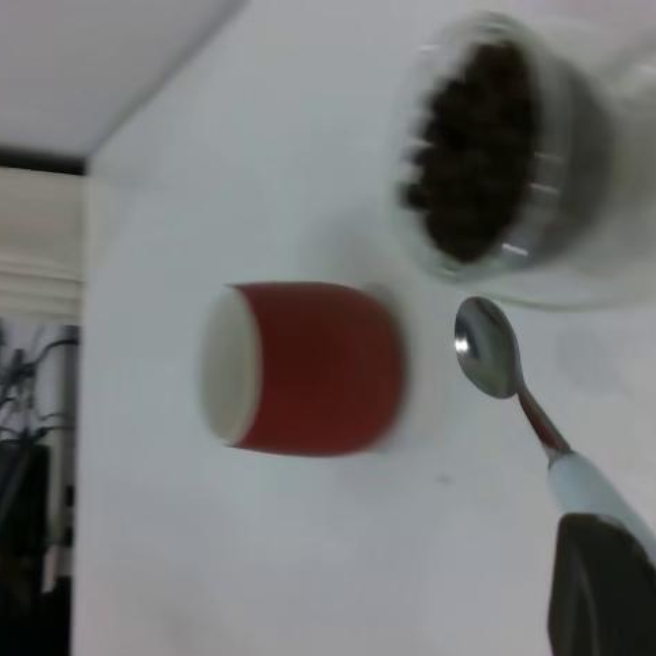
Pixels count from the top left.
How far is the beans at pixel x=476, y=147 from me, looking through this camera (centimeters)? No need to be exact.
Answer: Around 29cm.
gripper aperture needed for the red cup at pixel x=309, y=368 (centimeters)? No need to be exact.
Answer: Roughly 11cm.
